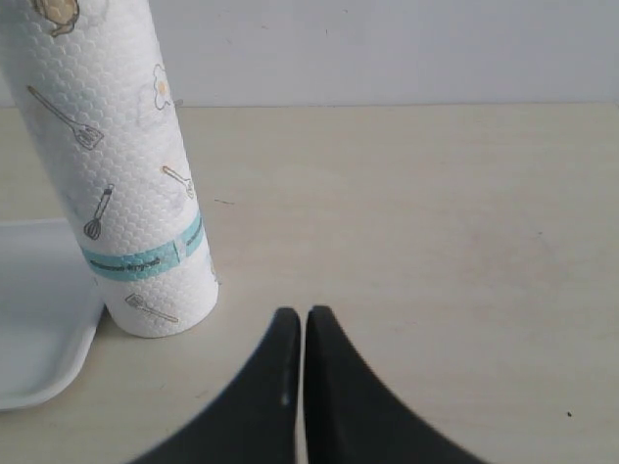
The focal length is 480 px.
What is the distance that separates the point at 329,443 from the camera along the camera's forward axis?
67 mm

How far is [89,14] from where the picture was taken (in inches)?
8.59

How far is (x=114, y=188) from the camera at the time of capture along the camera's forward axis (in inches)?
10.62

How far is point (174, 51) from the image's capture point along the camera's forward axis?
0.629m

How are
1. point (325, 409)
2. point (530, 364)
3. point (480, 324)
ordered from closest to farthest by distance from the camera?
1. point (325, 409)
2. point (530, 364)
3. point (480, 324)

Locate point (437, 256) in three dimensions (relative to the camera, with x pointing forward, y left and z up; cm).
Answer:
(40.7, -10.7, -2.1)

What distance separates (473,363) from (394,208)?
183 millimetres

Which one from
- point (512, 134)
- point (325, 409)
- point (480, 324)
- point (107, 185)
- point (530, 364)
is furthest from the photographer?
point (512, 134)

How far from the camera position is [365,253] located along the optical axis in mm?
413

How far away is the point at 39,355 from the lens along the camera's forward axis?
1.107ft

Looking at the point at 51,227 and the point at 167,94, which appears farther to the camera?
the point at 51,227

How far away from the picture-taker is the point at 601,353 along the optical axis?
324mm

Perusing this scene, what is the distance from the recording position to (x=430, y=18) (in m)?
0.578

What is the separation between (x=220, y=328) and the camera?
35.3 centimetres

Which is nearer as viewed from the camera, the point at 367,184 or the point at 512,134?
the point at 367,184

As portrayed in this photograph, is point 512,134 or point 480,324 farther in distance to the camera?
point 512,134

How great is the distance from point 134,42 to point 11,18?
0.053 m

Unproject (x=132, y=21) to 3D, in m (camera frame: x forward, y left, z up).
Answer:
(0.235, 0.087, 0.104)

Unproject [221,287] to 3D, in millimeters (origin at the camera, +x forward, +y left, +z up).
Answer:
(386, 70, -44)

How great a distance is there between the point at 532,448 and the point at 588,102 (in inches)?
20.38

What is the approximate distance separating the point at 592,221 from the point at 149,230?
1.239 ft

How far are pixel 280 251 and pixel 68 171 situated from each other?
19.6 centimetres

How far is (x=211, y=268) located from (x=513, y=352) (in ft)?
0.715
